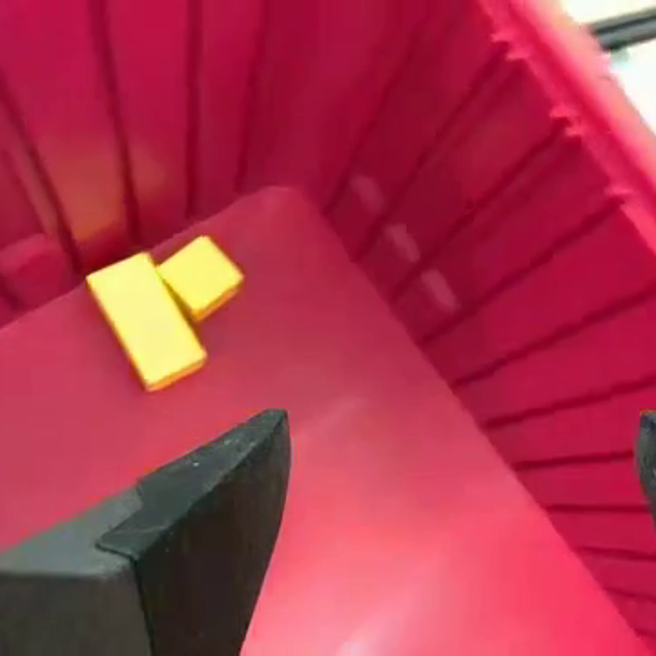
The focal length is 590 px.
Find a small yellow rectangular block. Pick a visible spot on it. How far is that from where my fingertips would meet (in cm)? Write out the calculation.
Where the fingertips would meet: pixel (466, 436), depth ≈ 11.0 cm
Small yellow rectangular block: pixel (141, 310), depth ≈ 28.2 cm
Forward = object depth - fingertip depth = 28.2 - 11.0 = 17.2 cm
Right of the fingertips ≈ -14.0 cm
Down from the fingertips ≈ -3.0 cm
Total distance = sqrt(forward^2 + right^2 + down^2) = sqrt(17.2^2 + (-14.0)^2 + (-3.0)^2) = 22.4 cm
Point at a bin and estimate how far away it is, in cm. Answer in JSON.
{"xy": [505, 294], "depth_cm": 27.5}
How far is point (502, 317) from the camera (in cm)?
28.6
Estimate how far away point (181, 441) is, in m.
0.296
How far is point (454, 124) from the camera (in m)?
0.242
